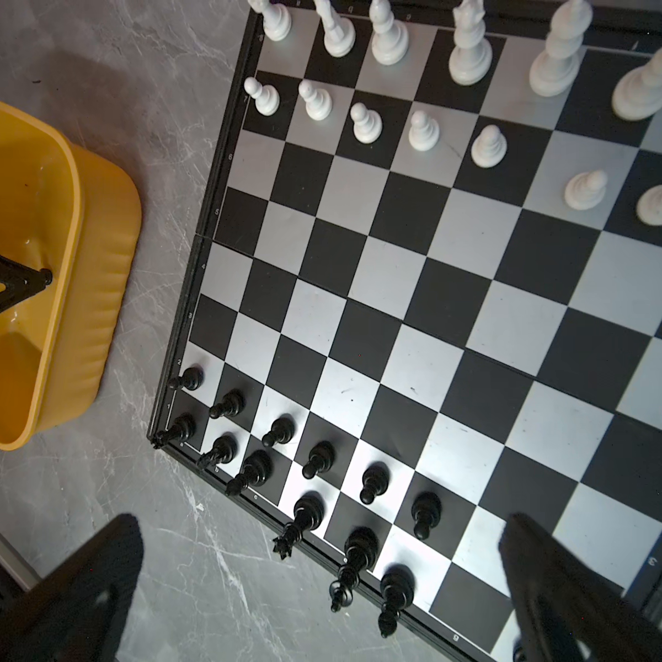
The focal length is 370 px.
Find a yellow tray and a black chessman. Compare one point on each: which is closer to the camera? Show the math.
Yellow tray: at (39, 198), depth ≈ 36.2 cm
Black chessman: at (308, 511), depth ≈ 23.4 cm
Depths: 23.4 < 36.2
Answer: black chessman
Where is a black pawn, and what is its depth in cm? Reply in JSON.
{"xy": [426, 511], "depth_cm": 20.6}
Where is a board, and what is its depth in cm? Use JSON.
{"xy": [565, 364], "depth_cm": 18.2}
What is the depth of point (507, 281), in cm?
19.0
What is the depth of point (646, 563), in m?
0.174
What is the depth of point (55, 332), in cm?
27.3
